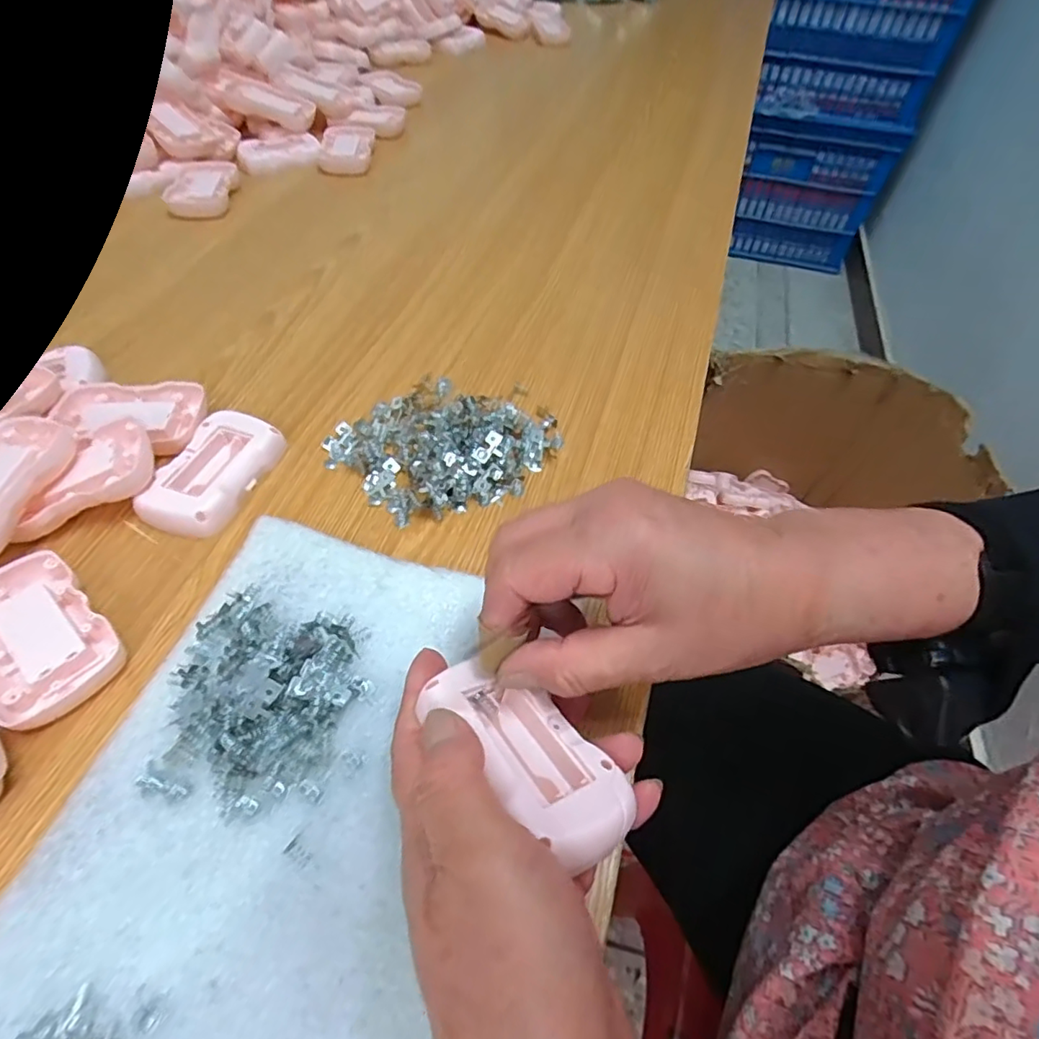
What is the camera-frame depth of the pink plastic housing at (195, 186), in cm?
56.9
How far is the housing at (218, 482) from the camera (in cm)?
34.7
